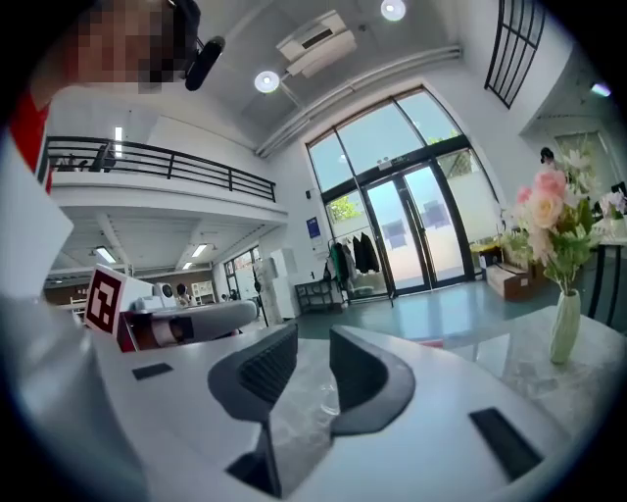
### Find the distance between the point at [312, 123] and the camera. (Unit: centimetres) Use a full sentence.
Along the camera's viewing axis, the point at [312, 123] is 318.3 centimetres out.

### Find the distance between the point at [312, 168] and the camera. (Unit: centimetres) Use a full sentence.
Along the camera's viewing axis, the point at [312, 168] is 351.4 centimetres out.

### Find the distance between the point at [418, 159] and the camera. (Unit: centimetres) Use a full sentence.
Along the camera's viewing axis, the point at [418, 159] is 229.9 centimetres out.

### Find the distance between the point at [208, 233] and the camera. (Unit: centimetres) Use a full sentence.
Along the camera's viewing axis, the point at [208, 233] is 347.8 centimetres out.

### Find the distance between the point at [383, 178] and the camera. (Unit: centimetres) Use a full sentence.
Along the camera's viewing axis, the point at [383, 178] is 275.9 centimetres out.

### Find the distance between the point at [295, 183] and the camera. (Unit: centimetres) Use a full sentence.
Along the camera's viewing axis, the point at [295, 183] is 359.7 centimetres out.

